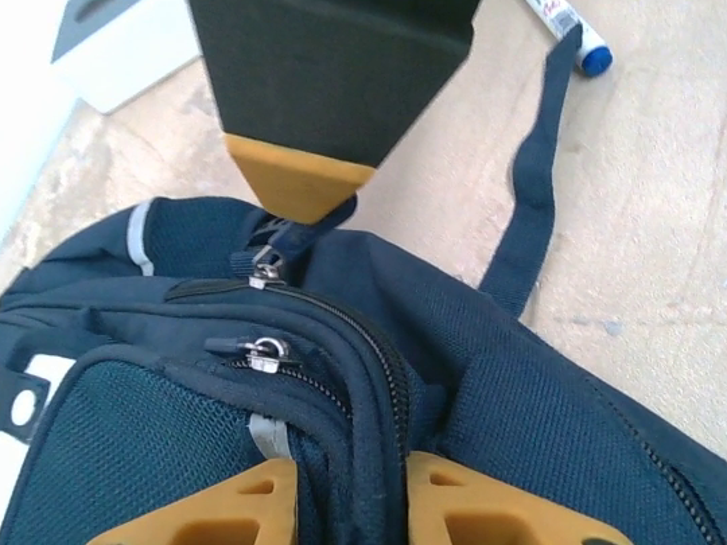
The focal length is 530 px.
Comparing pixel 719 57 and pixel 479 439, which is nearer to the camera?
pixel 479 439

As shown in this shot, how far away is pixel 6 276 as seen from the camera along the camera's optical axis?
0.45 meters

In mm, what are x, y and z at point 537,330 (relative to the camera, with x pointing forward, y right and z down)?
(222, 73, 24)

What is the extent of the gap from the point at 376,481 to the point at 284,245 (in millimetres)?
97

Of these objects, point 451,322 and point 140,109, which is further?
point 140,109

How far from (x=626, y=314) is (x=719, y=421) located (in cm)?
4.8

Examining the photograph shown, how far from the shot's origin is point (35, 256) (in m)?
0.44

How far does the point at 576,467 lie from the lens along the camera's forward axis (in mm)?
106

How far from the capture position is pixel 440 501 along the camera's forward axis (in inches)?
2.85

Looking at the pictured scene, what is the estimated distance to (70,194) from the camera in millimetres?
460

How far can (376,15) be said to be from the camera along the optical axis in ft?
0.34

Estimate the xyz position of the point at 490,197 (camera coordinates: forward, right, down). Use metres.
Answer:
(0.261, 0.062, -0.037)

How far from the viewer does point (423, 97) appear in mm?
113

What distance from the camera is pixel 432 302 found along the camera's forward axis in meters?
0.15

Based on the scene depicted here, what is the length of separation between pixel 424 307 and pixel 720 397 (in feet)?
0.38

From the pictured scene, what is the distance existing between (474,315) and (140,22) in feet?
1.34

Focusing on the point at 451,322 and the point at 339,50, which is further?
the point at 451,322

